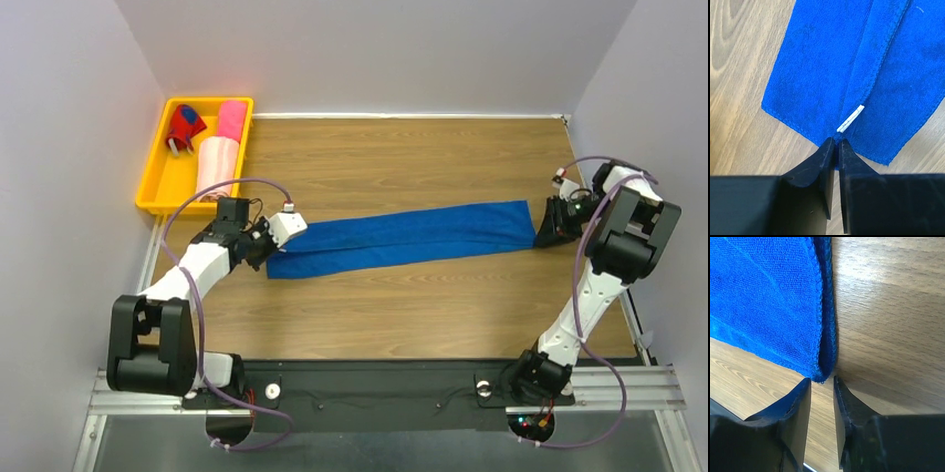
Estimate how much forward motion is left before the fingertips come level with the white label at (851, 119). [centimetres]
2.1 centimeters

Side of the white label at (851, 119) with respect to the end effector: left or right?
right

